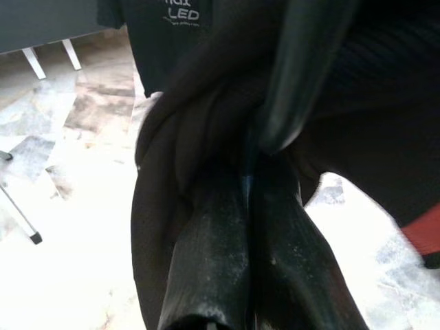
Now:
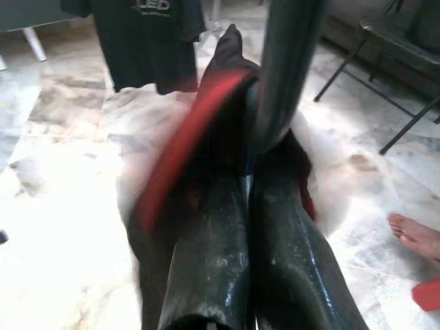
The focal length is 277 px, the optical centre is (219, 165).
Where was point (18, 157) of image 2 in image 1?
[54, 162]
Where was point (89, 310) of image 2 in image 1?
[114, 313]
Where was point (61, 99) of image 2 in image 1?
[93, 106]
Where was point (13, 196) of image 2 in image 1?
[48, 199]
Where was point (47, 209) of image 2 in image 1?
[77, 212]
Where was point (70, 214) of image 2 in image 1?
[99, 218]
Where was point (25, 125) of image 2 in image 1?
[61, 131]
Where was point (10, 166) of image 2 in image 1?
[46, 170]
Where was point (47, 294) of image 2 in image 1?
[75, 295]
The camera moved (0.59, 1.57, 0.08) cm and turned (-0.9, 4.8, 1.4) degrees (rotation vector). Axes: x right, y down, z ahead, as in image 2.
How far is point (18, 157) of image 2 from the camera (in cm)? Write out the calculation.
Match in image 1: (54, 162)
Lens distortion: small
Corrected for the turn = (54, 162) rotated by (0.9, -4.8, -1.4) degrees = (21, 162)
Shift in y = 162 - 157 = 5 px, too small to triangulate
Depth ≈ 102.0 cm
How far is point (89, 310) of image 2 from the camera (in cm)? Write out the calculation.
Match in image 1: (114, 313)
Lens distortion: small
Corrected for the turn = (114, 313) rotated by (0.9, -4.8, -1.4) degrees = (91, 315)
Shift in y = 315 - 310 = 5 px, too small to triangulate
Depth ≈ 72.8 cm
